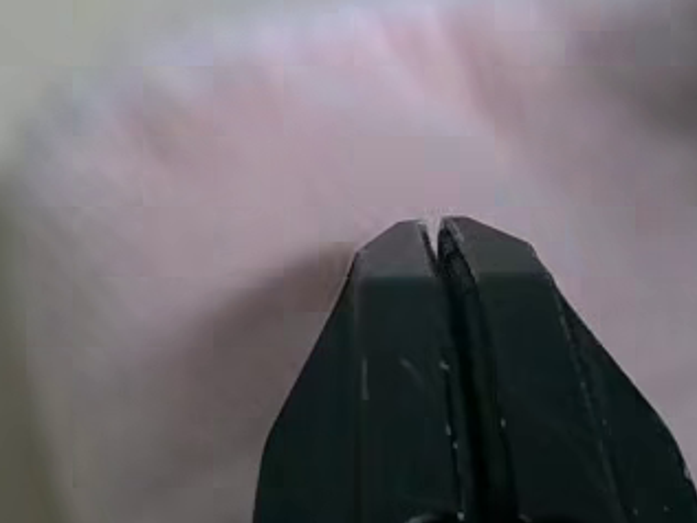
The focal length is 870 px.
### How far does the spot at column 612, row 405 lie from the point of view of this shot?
That's 67 millimetres.

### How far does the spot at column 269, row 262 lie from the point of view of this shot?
That's 108 millimetres.

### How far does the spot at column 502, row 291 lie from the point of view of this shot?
That's 75 millimetres.

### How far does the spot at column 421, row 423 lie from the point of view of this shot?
That's 64 millimetres.

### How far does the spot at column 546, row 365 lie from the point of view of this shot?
That's 69 millimetres.

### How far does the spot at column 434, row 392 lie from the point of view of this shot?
That's 66 millimetres.

